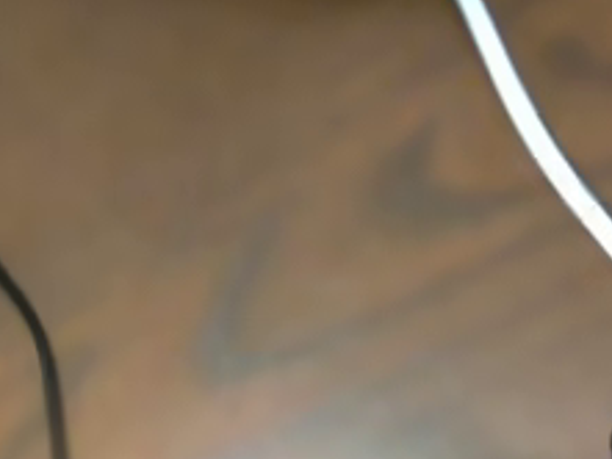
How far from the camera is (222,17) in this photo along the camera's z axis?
36.0 cm

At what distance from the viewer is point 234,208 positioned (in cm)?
35.6

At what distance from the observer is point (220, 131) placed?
0.36 meters

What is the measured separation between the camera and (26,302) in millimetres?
363

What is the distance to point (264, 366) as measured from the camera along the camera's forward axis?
352 millimetres

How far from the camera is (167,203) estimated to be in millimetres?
358

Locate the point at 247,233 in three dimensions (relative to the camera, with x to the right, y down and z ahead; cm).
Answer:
(-2.4, 0.1, 35.5)

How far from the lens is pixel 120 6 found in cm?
36.5

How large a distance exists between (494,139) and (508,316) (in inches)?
2.53

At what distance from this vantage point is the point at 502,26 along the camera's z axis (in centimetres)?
34.8

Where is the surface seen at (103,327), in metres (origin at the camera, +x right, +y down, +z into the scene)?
(-0.082, 0.040, 0.359)

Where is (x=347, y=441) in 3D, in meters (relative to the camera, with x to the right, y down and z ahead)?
(0.013, 0.078, 0.348)

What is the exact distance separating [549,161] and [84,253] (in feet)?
0.59

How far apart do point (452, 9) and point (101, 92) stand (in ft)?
0.47

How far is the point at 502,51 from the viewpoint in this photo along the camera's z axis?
1.137 ft

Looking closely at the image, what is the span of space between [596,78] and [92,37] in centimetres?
19.4

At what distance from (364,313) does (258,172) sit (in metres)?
0.07

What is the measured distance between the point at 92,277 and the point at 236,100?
3.64 inches
